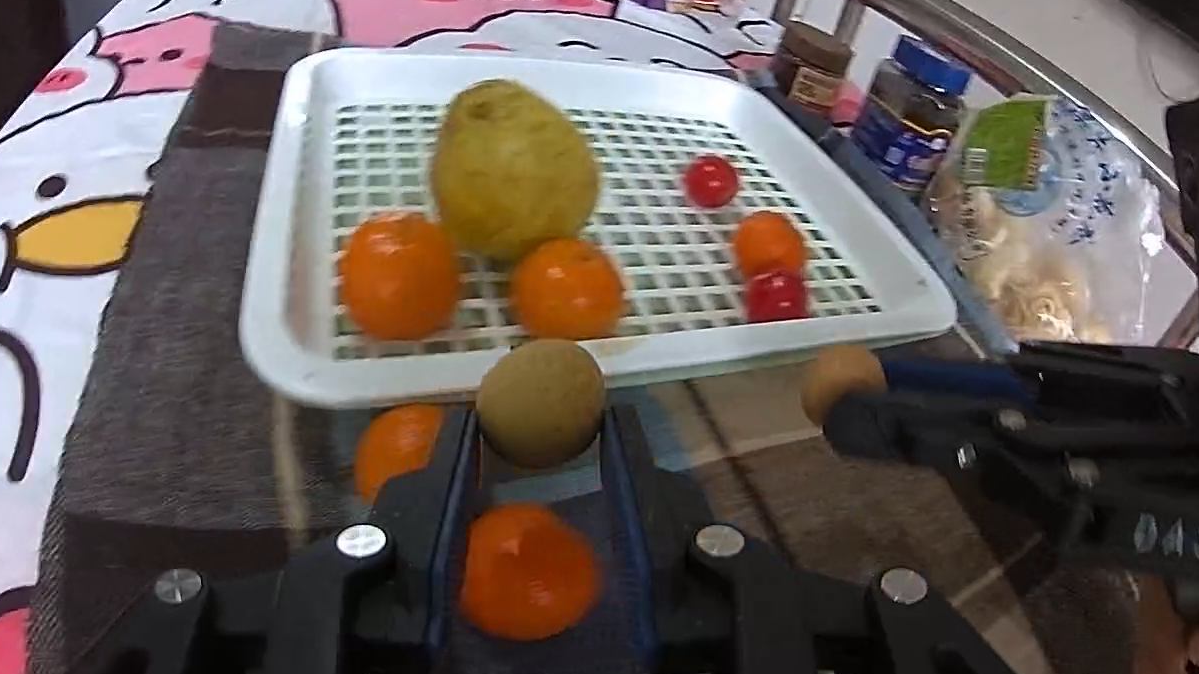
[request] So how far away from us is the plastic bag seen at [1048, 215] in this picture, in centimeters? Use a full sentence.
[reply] The plastic bag seen at [1048, 215] is at a depth of 29.3cm.
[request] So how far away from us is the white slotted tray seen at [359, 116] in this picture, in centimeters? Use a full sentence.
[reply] The white slotted tray seen at [359, 116] is at a depth of 33.8cm.
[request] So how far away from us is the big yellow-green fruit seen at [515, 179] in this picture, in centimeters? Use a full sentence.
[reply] The big yellow-green fruit seen at [515, 179] is at a depth of 21.9cm.
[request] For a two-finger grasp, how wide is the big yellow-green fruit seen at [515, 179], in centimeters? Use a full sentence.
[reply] The width of the big yellow-green fruit seen at [515, 179] is 6.1cm.
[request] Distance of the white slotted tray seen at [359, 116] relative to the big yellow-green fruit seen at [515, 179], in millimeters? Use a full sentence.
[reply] From the big yellow-green fruit seen at [515, 179] to the white slotted tray seen at [359, 116] it is 162mm.
